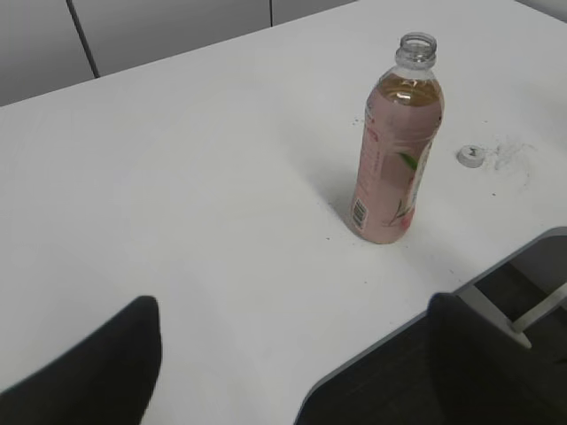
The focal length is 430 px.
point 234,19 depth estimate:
75.6 cm.
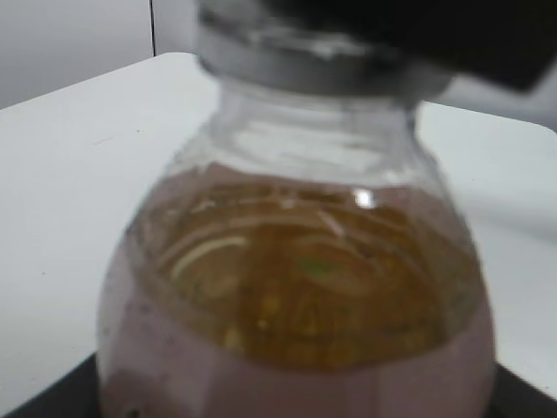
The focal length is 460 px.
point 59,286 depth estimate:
29.2 cm.
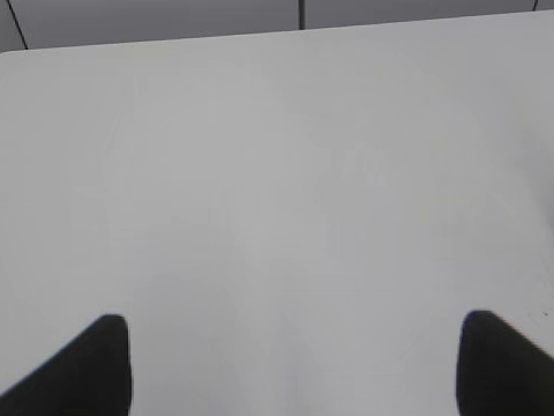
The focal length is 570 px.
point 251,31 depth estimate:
73.1 cm.
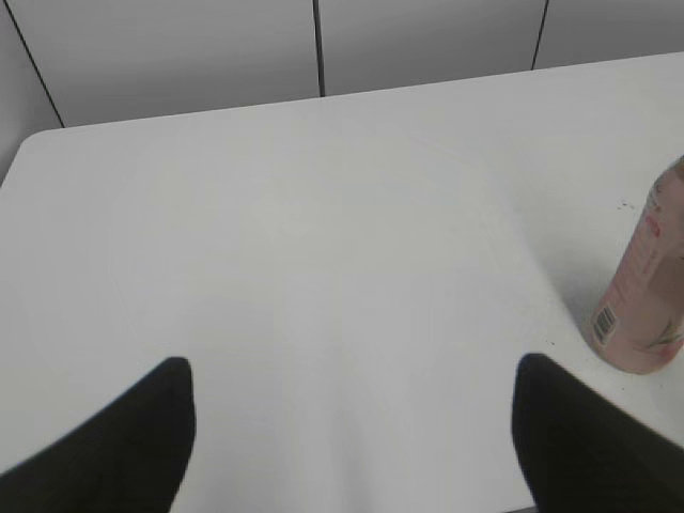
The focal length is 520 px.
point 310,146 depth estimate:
57.8 cm.
